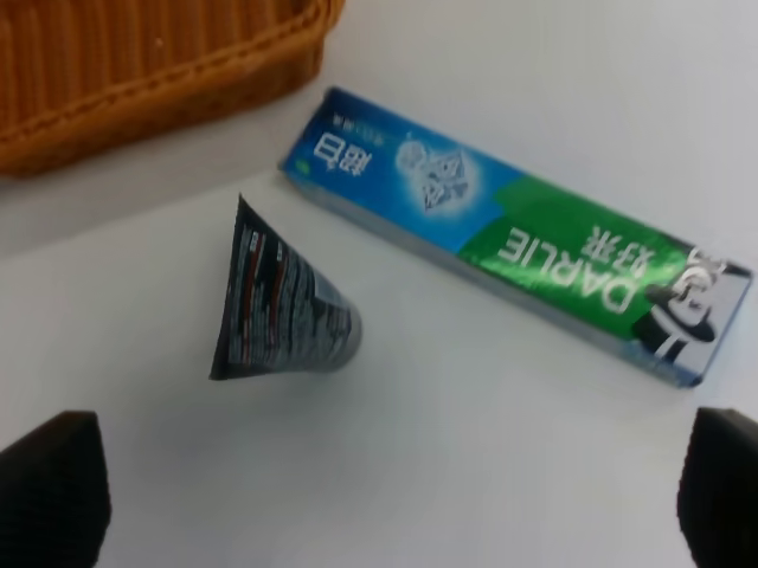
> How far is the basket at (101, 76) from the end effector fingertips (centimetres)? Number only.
42.2
